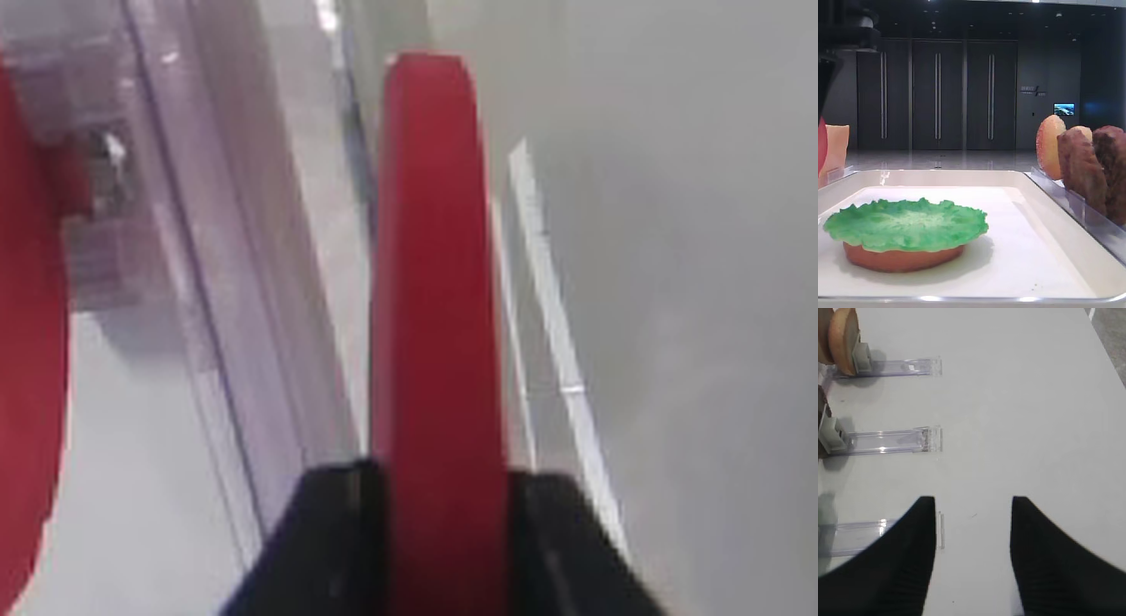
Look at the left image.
Question: Distance, pixel 539,358 to pixel 16,186 in millimetres? Answer in JSON.
Answer: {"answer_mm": 76}

Question: Find the distance between pixel 374,139 and the camera. (in millimetres) Answer in JSON.
Answer: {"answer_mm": 199}

Question: Work out which of pixel 484,438 and pixel 16,186 is closer to the camera. Answer in JSON.
Answer: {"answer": "pixel 484,438"}

Question: What distance separates pixel 377,522 from pixel 741,29 in millimetres? Answer in JSON.
Answer: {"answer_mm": 109}

